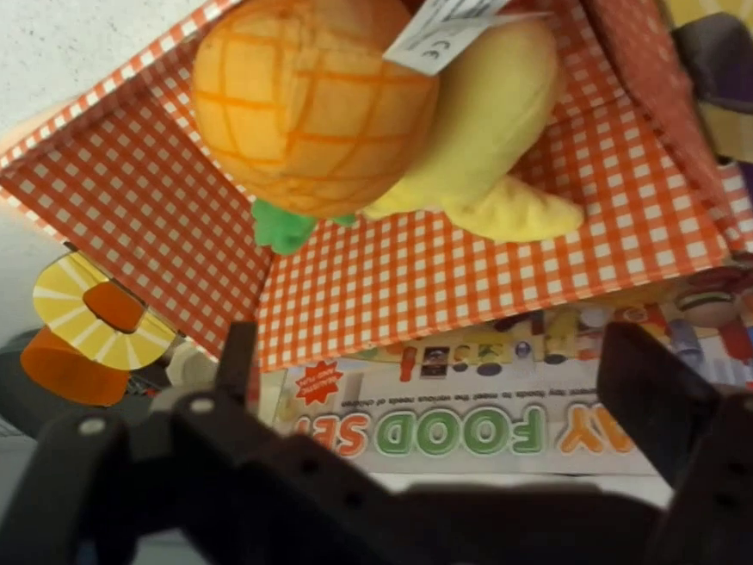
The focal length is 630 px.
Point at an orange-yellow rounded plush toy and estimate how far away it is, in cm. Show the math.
Pixel: (312, 111)
Endpoints: (213, 155), (383, 59)
Size in the image = √((383 − 213)² + (155 − 59)²) = 195 px
Physical size ≈ 6.5 cm
Depth = focal length × physical size / size in the image = 630 × 6.5 / 195 = 21.0 cm
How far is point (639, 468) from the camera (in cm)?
24.0
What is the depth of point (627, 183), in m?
0.268
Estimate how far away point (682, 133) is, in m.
0.223
